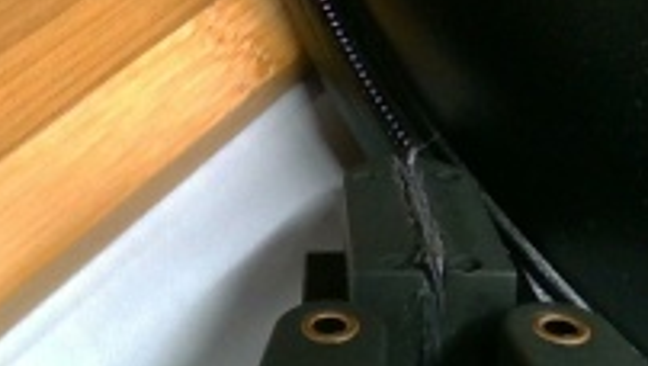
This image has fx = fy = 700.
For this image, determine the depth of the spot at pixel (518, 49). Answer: Approx. 10.7 centimetres
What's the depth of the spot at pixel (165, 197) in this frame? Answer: Approx. 12.6 centimetres
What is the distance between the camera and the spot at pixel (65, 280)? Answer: Approx. 11.8 centimetres
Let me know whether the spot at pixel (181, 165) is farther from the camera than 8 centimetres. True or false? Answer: True
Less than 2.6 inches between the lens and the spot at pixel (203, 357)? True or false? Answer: False
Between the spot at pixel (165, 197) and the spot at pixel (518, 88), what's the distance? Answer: Approx. 6.5 centimetres
